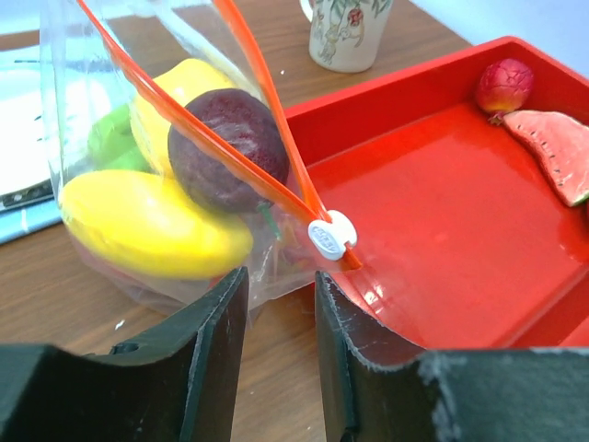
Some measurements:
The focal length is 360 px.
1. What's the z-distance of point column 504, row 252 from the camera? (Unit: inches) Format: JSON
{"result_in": 14.1}
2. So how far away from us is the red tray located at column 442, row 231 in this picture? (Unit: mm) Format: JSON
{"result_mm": 365}
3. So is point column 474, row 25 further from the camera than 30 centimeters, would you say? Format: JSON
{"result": true}
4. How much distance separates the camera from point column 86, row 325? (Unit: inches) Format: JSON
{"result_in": 11.0}
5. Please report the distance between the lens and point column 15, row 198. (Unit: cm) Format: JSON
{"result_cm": 32.4}
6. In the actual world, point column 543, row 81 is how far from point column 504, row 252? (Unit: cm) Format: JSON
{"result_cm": 25.4}
